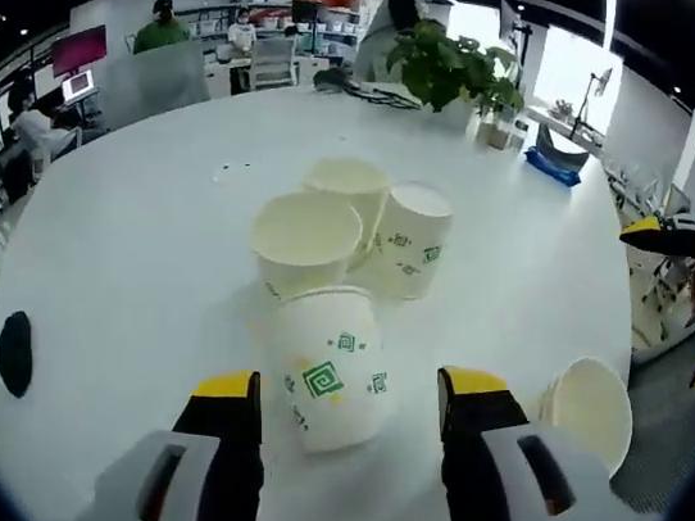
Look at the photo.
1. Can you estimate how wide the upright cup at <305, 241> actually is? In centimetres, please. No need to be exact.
about 7 cm
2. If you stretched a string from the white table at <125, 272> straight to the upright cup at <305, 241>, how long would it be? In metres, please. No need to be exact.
about 0.22 m
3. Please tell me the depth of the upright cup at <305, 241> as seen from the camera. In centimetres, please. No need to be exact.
about 15 cm
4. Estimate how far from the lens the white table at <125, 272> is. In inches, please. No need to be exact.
about 8 in
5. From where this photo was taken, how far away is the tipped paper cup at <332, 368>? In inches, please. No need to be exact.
about 5 in
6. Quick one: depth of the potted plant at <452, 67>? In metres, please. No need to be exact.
about 0.49 m
